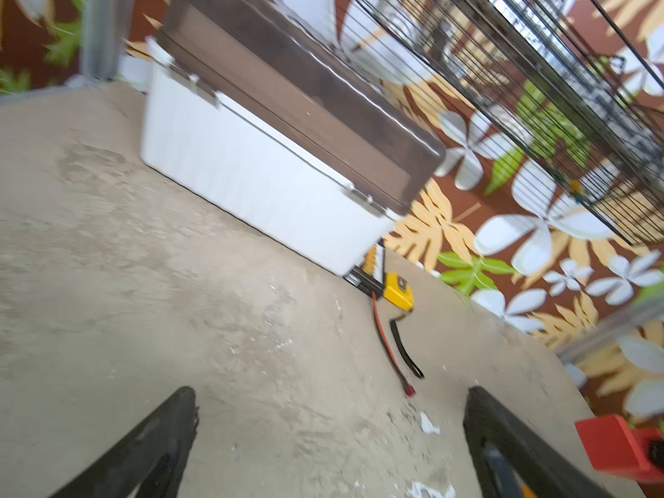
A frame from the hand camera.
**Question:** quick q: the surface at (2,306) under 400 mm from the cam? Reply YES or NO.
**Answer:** YES

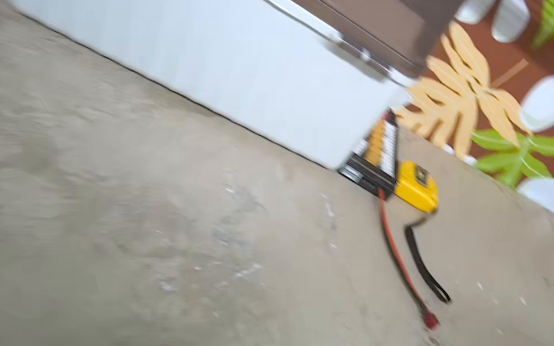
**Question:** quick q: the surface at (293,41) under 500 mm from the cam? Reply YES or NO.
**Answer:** YES

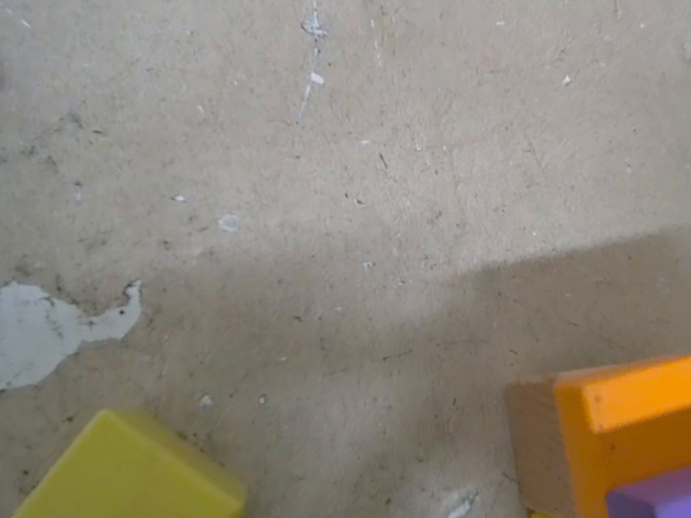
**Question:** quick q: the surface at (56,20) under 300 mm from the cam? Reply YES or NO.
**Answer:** YES

